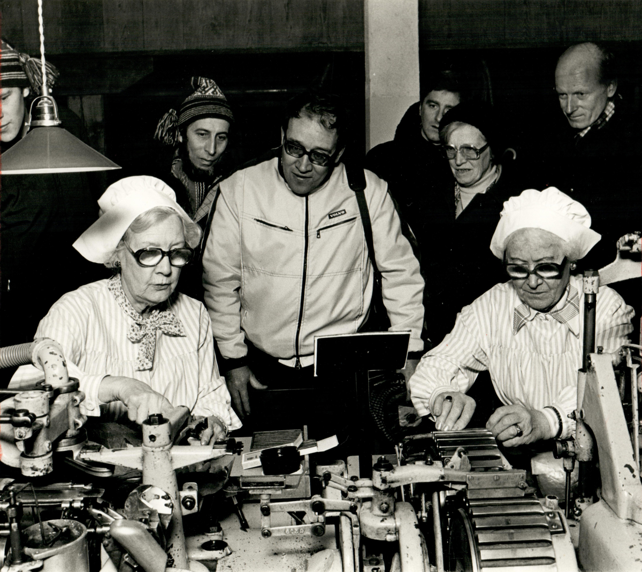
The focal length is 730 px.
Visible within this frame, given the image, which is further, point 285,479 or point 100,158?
point 100,158

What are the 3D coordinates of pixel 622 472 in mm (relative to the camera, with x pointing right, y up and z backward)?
(693, -428, -1684)

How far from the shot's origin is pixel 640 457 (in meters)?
1.87

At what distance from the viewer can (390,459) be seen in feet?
7.20

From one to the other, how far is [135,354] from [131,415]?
1.39 ft

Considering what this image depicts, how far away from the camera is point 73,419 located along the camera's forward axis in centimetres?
171

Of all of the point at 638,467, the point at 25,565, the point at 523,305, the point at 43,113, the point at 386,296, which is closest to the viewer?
the point at 25,565

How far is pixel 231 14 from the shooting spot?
403 centimetres

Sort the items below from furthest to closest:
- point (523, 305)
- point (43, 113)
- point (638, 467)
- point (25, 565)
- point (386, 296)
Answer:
point (386, 296)
point (523, 305)
point (43, 113)
point (638, 467)
point (25, 565)

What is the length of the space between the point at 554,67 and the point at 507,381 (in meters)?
2.10

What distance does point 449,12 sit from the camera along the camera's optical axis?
4000mm

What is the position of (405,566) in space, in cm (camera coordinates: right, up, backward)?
(19, -62, -162)

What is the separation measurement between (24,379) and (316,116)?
1539mm

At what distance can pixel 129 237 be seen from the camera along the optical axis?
240cm

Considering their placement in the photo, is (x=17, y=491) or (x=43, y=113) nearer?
(x=17, y=491)

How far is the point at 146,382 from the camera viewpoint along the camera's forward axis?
2.47 meters

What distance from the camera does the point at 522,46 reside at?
4004 millimetres

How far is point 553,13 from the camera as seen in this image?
399 centimetres

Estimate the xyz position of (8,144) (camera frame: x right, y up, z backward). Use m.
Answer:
(-1.39, 0.63, -3.25)

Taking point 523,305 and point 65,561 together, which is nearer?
point 65,561

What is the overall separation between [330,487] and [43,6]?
136 inches

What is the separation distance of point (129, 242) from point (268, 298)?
36.0 inches

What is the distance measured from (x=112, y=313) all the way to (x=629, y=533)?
1.69 meters
